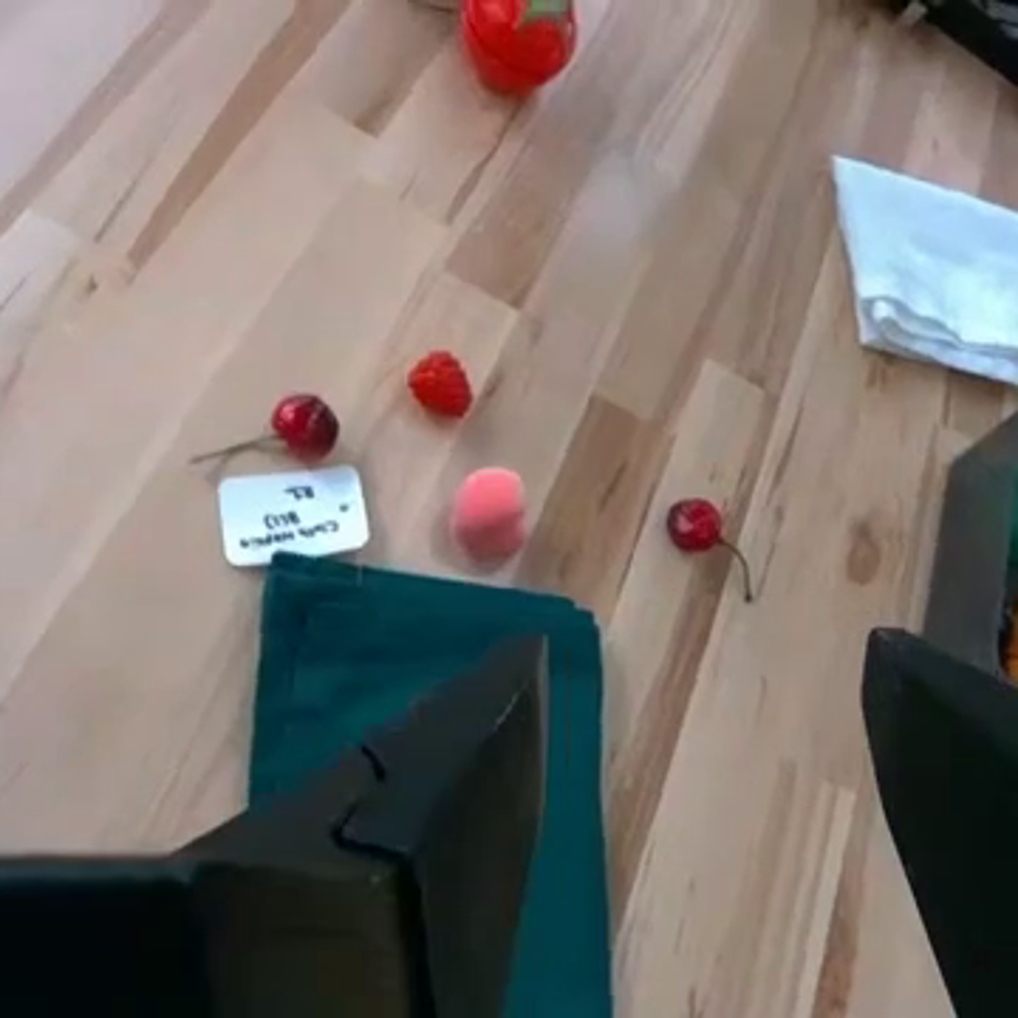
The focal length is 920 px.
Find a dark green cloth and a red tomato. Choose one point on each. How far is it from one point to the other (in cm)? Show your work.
Dark green cloth: pixel (371, 632), depth ≈ 32.4 cm
Red tomato: pixel (516, 43), depth ≈ 41.5 cm
Offset across the image ≈ 25.9 cm
Depth offset = 41.5 - 32.4 = 9.1 cm
Total distance = sqrt(offset across the image^2 + depth offset^2) = sqrt(25.9^2 + 9.1^2) = 27.5 cm
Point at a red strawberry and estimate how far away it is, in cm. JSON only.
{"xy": [436, 380], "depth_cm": 36.4}
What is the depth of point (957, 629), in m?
0.419
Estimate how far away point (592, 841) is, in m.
0.338
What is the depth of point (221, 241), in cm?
36.5
